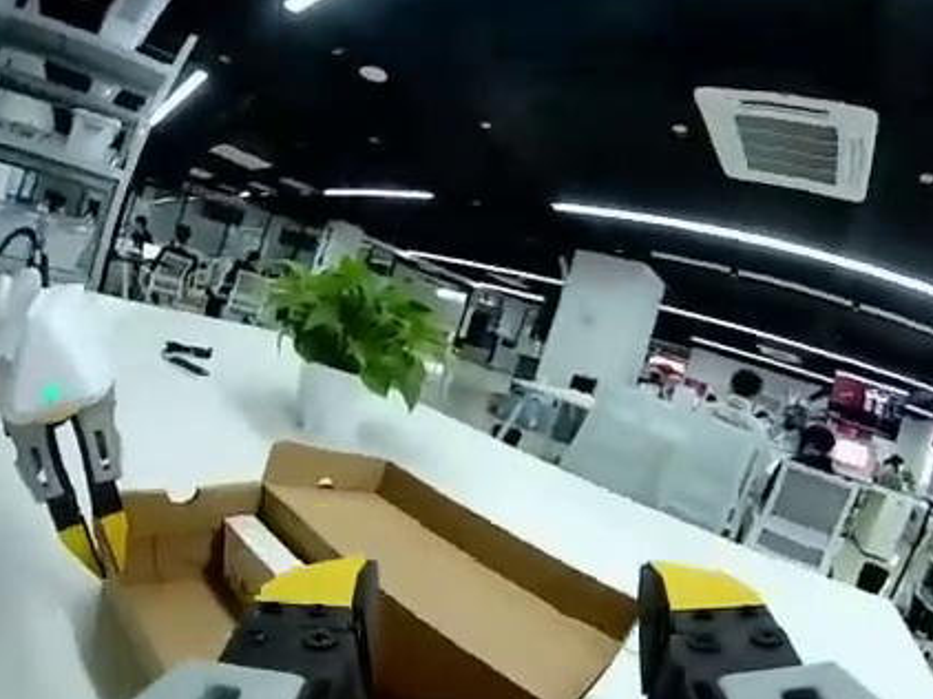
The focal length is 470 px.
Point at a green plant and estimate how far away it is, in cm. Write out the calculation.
Location: (354, 324)
Opposite edges: (332, 366), (382, 278)
Size in the image = sqrt((382 - 332)**2 + (366 - 278)**2) = 101 px
Real size ~ 18.2 cm
Distance = focal length * real size / size in the image = 470 * 18.2 / 101 = 84.7 cm
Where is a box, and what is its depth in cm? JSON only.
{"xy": [496, 635], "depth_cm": 26.3}
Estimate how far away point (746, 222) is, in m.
3.17
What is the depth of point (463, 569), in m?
0.36
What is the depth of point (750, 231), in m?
3.25
